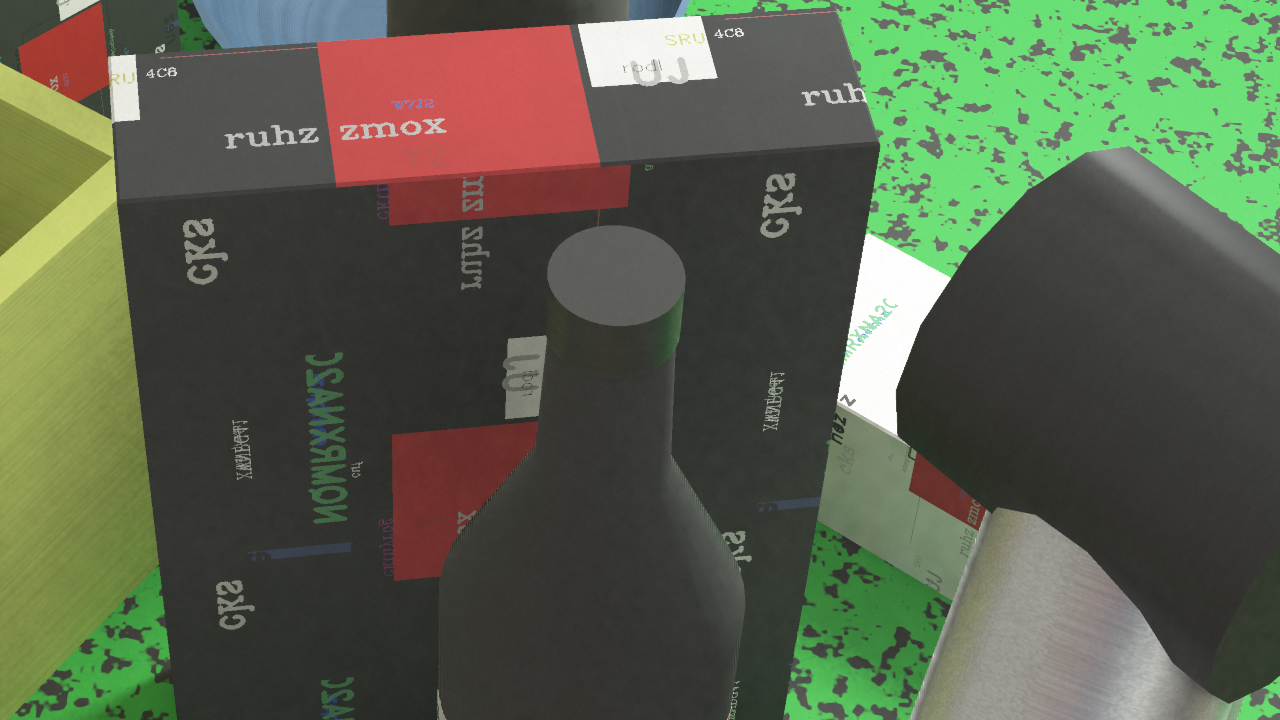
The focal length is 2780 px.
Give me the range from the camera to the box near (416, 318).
roughly 0.709 m

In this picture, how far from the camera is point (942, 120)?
roughly 1.081 m

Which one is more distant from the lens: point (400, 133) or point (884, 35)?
point (884, 35)

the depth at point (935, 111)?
roughly 1.084 m

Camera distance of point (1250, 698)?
roughly 0.906 m

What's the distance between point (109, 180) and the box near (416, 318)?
roughly 0.134 m

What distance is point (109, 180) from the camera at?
roughly 0.795 m

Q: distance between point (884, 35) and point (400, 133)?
roughly 0.464 m

